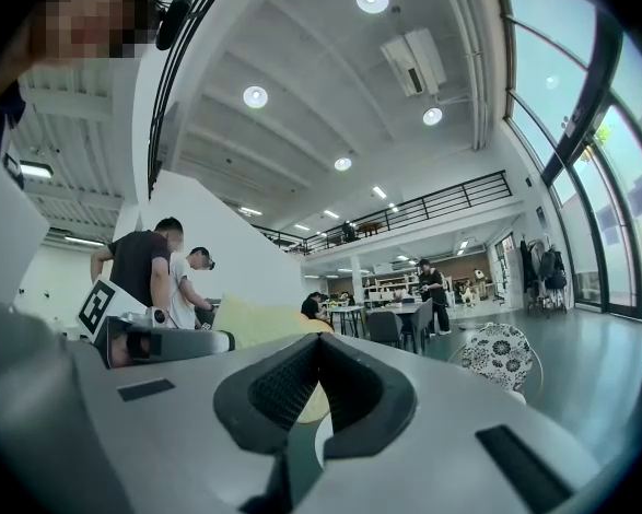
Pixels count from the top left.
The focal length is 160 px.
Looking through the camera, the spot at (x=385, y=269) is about 480.7 centimeters away.
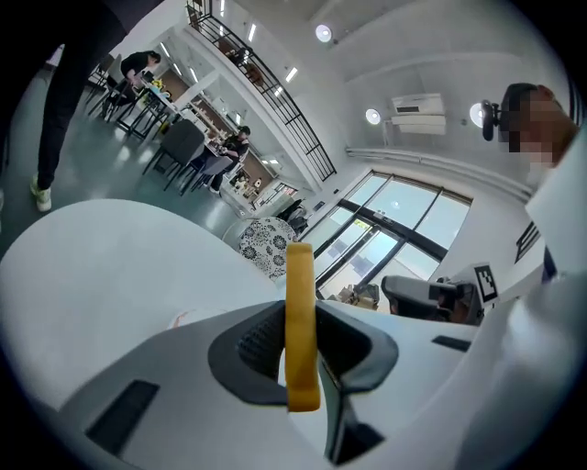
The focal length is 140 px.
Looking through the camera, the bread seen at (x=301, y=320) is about 9.4 centimeters away.
